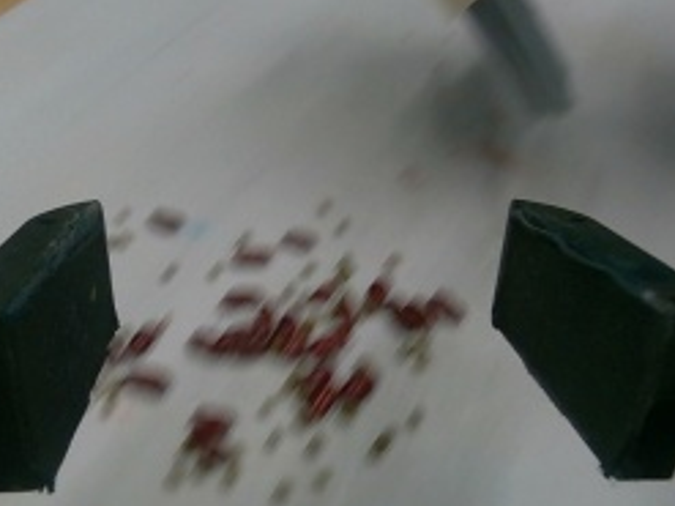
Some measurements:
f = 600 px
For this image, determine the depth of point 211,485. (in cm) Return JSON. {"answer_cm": 18.8}
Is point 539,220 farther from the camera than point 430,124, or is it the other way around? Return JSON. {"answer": "point 430,124"}
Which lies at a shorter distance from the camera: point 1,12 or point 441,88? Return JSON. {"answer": "point 441,88"}
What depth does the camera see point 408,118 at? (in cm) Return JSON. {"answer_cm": 32.8}
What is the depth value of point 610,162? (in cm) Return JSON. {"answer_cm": 30.0}
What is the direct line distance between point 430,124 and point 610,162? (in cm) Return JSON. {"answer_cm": 8.8}
